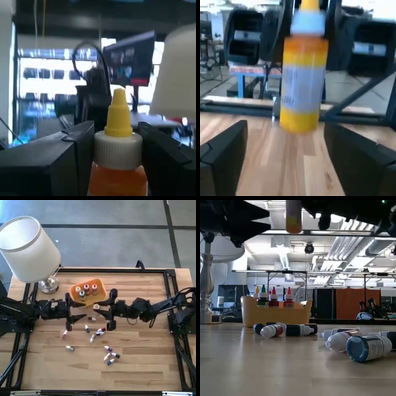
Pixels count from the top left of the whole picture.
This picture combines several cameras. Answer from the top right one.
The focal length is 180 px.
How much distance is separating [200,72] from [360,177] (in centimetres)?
531.3

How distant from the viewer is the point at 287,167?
416 mm

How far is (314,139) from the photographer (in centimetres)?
54.5

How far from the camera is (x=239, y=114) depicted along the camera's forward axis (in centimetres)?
66.2

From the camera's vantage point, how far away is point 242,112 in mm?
661

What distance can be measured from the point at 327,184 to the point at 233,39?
13.28 inches

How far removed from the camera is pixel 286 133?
562 mm

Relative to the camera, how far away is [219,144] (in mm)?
69

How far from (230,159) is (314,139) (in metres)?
0.49

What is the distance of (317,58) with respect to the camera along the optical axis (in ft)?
0.45

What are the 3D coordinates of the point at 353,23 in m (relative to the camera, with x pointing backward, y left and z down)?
(-0.187, -0.055, -0.075)

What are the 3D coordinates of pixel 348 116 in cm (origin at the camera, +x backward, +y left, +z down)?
(-68.6, -18.4, 7.0)

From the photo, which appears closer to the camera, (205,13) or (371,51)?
(371,51)

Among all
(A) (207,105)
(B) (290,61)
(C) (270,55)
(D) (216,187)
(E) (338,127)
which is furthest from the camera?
(A) (207,105)

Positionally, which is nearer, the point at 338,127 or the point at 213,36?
the point at 338,127

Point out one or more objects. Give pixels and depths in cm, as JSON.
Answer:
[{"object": "bottle", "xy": [304, 76], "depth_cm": 13.8}]

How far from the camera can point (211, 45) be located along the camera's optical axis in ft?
15.08

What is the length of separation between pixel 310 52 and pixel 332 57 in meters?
0.04
